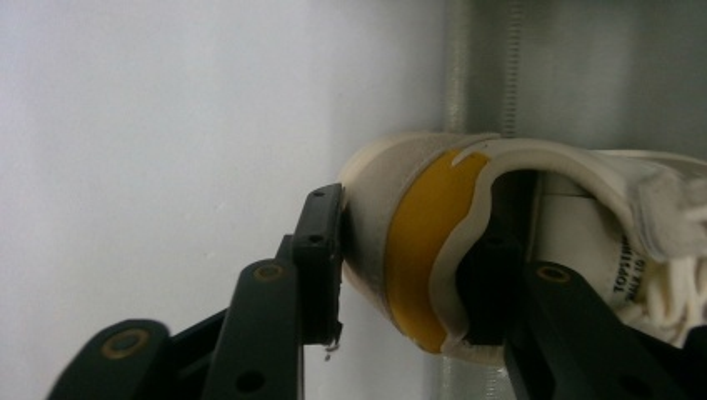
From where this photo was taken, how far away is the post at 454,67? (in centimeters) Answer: 14.3 centimeters
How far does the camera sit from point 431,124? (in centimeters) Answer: 14.5 centimeters
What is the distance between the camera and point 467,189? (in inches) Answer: 3.2 inches
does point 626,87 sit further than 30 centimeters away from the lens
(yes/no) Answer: no
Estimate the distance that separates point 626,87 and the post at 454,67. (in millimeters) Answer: 78 millimeters
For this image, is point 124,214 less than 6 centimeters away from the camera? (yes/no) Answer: no
